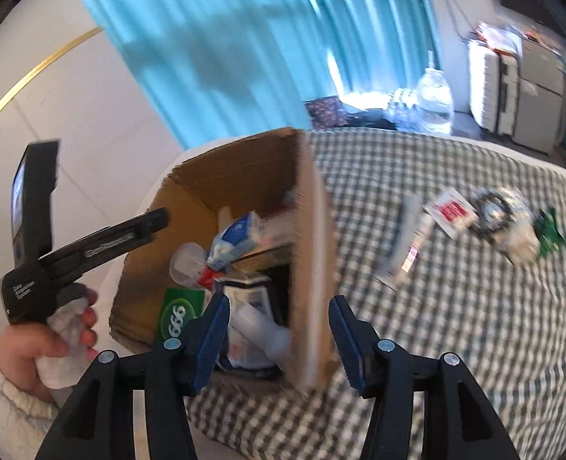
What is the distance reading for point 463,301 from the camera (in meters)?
0.208

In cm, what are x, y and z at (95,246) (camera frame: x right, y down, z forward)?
(-11.4, 0.9, 10.9)

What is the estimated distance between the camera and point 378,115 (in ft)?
4.615

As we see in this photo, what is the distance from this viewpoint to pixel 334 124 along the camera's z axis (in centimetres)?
143.7

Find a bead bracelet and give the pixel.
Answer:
(493,207)

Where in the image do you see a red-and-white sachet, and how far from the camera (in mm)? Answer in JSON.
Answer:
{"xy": [449, 211], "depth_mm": 270}

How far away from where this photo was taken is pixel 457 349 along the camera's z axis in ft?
0.594

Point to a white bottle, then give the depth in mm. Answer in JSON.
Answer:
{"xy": [263, 331], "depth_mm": 227}

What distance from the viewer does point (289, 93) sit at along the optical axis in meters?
1.154

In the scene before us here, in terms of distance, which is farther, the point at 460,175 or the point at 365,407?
the point at 460,175

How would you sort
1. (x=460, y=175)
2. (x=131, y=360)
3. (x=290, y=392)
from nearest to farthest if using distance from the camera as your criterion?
(x=131, y=360)
(x=290, y=392)
(x=460, y=175)

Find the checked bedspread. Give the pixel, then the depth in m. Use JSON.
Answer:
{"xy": [470, 325], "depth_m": 0.188}

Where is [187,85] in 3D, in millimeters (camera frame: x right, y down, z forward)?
(-353, -540, 702)

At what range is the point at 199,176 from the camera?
340 mm

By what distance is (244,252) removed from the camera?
0.896 feet

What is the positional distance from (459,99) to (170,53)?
1.928m

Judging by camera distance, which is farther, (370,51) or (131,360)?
(370,51)

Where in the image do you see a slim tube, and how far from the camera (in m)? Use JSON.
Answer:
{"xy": [413, 245], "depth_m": 0.271}

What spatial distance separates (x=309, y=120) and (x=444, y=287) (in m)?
1.328

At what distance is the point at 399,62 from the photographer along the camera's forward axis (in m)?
1.334

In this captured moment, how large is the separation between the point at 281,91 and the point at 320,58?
0.730 m

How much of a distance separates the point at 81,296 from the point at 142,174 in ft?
1.973
